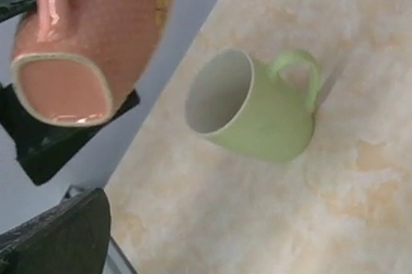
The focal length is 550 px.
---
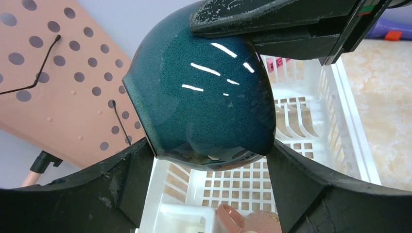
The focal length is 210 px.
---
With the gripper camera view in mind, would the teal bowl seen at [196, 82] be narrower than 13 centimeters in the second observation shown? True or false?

True

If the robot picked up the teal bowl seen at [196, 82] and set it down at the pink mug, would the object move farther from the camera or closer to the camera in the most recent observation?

Farther

